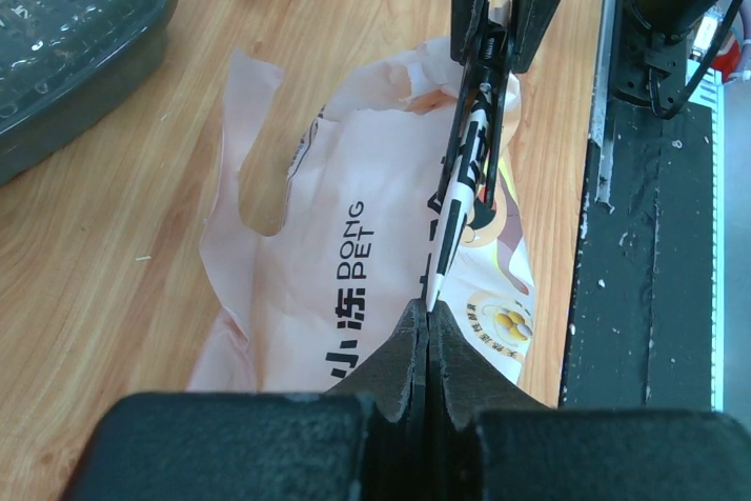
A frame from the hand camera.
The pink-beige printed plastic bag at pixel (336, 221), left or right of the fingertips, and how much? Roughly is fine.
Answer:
0.04 m to the left
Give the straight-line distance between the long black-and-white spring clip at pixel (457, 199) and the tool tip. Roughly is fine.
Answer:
0.04 m
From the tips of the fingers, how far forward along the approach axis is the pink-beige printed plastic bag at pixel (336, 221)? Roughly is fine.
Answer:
0.04 m
